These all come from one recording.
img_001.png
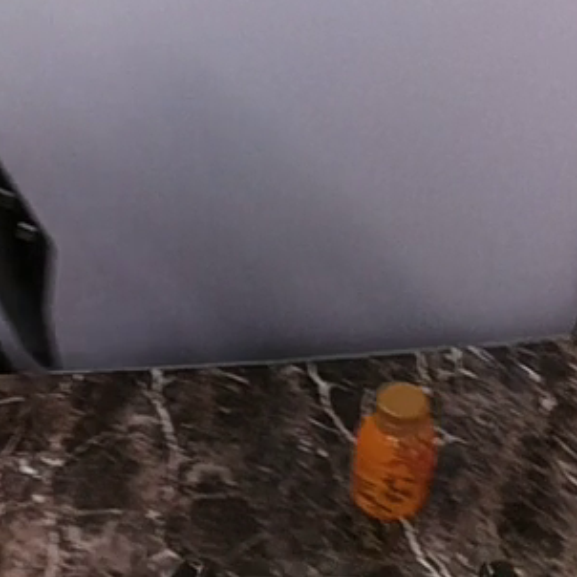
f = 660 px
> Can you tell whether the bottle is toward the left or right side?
right
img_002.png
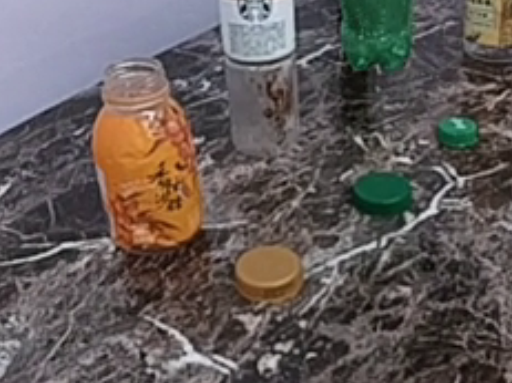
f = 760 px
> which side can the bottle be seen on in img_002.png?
left
